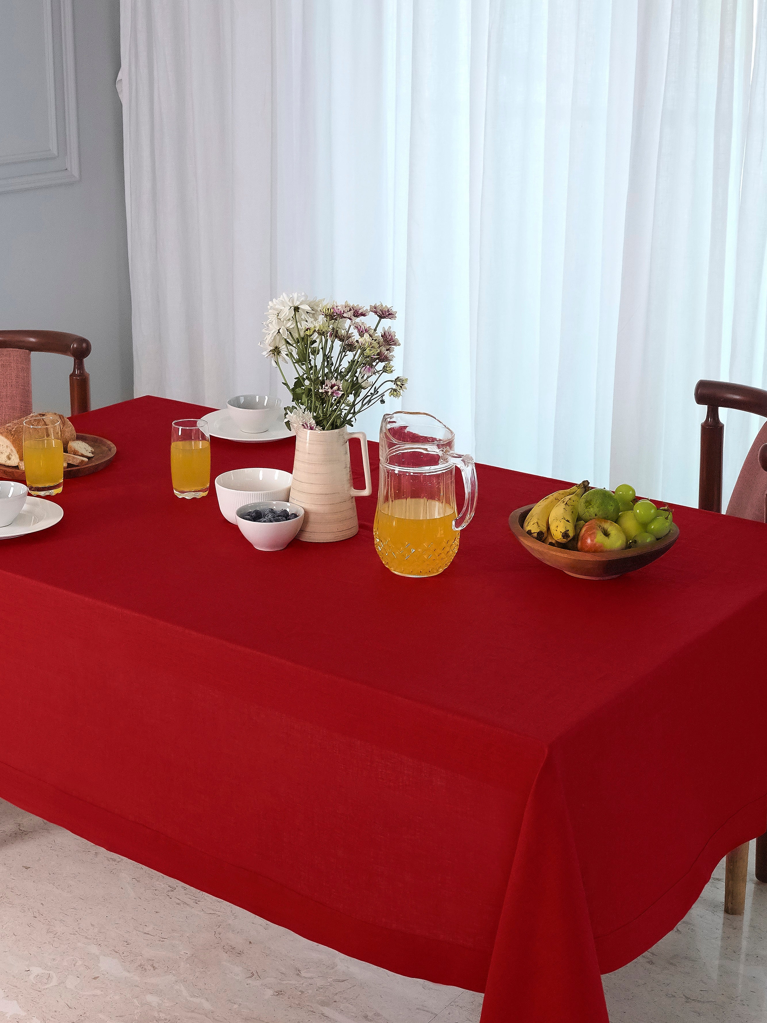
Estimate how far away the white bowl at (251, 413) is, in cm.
266.2
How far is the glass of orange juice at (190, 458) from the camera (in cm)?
236.7
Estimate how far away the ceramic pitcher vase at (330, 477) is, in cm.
217.6
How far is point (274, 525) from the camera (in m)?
2.141
